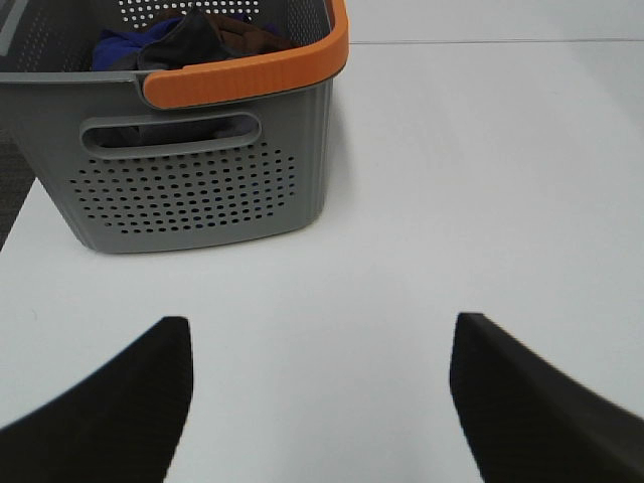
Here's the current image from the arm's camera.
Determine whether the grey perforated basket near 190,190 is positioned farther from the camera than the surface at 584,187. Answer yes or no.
No.
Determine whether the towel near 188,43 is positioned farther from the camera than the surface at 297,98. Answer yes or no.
Yes.
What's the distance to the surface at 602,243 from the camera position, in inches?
I'd estimate 18.4 in.
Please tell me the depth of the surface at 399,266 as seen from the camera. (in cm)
Depth: 44.7 cm.
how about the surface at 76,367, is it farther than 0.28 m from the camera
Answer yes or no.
Yes.
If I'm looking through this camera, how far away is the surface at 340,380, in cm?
It's roughly 37.6 cm from the lens.
